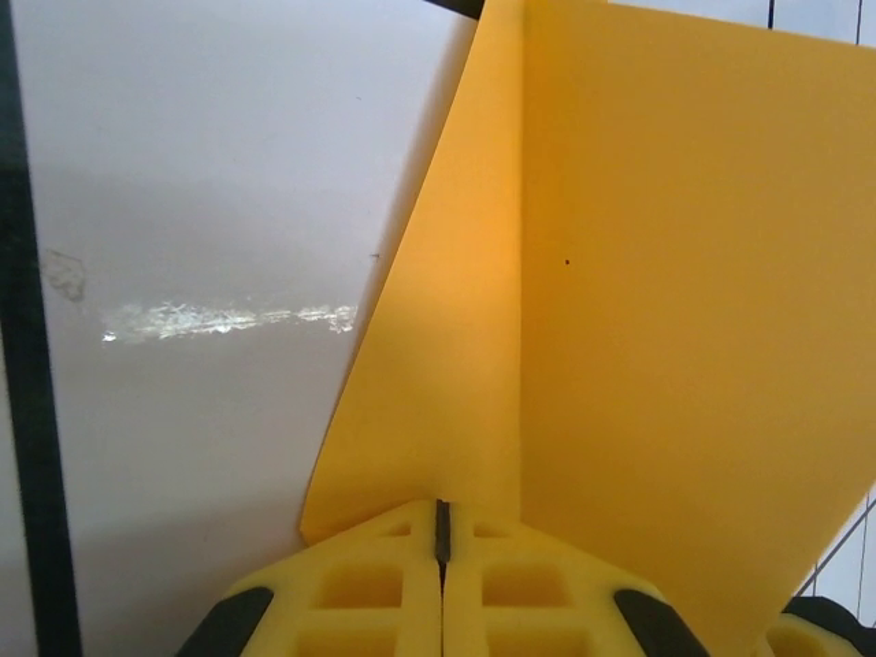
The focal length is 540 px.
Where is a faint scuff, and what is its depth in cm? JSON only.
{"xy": [132, 325], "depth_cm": 6.3}
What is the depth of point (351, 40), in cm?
7.8
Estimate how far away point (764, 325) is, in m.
0.084
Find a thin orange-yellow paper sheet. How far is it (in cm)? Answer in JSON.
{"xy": [646, 375], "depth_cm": 9.5}
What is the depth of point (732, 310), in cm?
8.6
